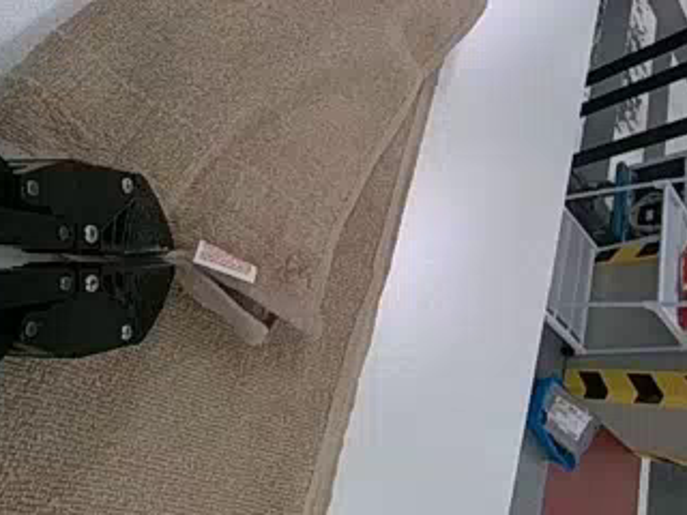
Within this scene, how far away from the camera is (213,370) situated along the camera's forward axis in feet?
0.692

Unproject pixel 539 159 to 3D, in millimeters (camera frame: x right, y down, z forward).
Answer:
(191, -95, 458)

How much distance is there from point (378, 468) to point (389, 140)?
20.4cm

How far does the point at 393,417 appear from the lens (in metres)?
0.290

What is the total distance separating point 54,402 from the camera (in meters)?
0.170

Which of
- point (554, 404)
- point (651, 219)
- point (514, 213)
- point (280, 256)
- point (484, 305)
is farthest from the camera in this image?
point (651, 219)

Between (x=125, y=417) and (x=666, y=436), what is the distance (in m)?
2.469

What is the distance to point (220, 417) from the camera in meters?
0.209

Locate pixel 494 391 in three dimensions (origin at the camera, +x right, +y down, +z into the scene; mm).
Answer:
(115, 102, 358)

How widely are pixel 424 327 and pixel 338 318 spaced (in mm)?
84

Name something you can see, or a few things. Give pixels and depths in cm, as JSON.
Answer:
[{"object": "towel", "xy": [297, 138], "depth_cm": 25.7}, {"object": "small white label", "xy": [226, 262], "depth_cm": 20.3}]

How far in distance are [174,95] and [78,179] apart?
0.079 meters

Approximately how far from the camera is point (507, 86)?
44.2cm

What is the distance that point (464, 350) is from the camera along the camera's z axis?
34.3cm

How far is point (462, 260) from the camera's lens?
357 millimetres

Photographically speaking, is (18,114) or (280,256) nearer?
(18,114)

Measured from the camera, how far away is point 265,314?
228mm

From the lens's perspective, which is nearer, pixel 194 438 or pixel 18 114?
pixel 18 114
